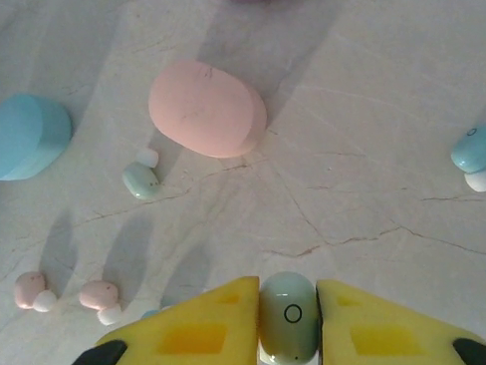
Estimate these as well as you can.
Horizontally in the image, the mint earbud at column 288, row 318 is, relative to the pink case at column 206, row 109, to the right.
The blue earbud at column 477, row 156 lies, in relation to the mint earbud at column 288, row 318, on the right side of it in the image.
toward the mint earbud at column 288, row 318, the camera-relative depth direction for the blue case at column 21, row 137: closer
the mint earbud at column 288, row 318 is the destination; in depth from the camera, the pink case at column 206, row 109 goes closer
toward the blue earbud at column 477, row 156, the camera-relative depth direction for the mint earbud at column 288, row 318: farther
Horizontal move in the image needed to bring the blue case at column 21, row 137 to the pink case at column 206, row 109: right.
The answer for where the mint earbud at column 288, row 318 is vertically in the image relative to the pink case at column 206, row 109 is down.
